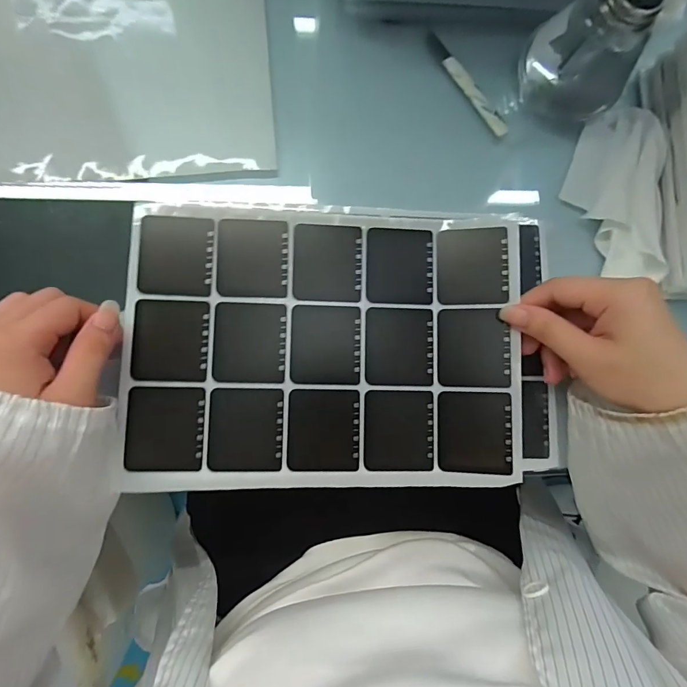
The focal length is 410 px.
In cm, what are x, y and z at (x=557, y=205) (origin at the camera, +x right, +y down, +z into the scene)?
(17.6, -11.3, 33.8)

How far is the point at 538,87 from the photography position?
1.080ft

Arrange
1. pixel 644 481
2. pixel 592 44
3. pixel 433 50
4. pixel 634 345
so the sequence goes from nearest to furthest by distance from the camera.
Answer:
pixel 634 345
pixel 644 481
pixel 592 44
pixel 433 50

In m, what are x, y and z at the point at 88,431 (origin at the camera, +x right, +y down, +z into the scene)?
(-0.143, 0.049, 0.232)

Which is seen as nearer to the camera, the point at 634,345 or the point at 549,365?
the point at 634,345

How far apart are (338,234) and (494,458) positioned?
0.629 feet

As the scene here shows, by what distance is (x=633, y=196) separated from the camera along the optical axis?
31.7 cm

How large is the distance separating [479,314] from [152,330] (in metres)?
0.228

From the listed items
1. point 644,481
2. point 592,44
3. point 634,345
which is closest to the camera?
point 634,345

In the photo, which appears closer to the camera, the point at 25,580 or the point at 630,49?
the point at 25,580

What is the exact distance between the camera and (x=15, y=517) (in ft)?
0.709

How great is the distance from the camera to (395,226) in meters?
0.303

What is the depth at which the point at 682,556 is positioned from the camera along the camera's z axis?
27.8 cm

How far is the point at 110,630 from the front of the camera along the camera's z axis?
466 millimetres

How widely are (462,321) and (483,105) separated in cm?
17.6

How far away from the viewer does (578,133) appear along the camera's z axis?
0.337 m

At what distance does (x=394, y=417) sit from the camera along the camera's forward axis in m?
0.292

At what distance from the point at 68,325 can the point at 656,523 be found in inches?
15.71

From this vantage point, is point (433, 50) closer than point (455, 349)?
No

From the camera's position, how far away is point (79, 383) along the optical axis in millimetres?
231

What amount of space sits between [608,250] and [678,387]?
13.8 centimetres

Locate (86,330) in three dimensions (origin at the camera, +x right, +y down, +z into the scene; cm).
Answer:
(-15.3, -0.8, 24.5)

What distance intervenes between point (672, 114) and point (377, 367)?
30.3cm
